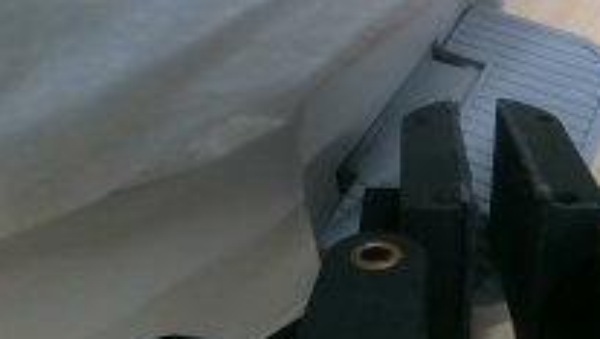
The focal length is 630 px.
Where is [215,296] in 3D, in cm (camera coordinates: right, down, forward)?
(-1.0, 1.6, 8.4)

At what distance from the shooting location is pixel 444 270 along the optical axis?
7.2cm

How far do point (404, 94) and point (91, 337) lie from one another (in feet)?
0.207

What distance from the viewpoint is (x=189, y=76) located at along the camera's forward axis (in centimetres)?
4.9

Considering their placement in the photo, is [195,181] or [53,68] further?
[195,181]

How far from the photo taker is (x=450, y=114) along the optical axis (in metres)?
0.097

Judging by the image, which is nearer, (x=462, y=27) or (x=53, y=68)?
(x=53, y=68)

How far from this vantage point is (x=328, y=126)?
0.305 feet

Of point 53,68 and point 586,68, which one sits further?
point 586,68

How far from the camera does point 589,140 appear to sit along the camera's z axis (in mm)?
99

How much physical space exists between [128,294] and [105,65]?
3.9 cm

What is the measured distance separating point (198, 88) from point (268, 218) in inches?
1.17

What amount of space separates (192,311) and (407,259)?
0.032 meters

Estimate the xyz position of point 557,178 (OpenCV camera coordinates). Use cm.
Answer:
(3.1, 0.1, 7.2)

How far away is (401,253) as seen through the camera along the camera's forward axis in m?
0.067

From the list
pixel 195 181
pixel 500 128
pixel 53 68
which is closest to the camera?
pixel 53 68

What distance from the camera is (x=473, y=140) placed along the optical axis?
10.4 cm

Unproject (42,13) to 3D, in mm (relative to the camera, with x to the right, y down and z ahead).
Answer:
(-15, -10, 41)

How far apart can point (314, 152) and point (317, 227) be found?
1.3 centimetres

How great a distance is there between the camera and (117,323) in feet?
0.266

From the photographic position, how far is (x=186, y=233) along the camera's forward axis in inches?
2.85

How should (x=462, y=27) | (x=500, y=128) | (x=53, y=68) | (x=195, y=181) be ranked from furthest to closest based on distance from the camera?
(x=462, y=27)
(x=500, y=128)
(x=195, y=181)
(x=53, y=68)
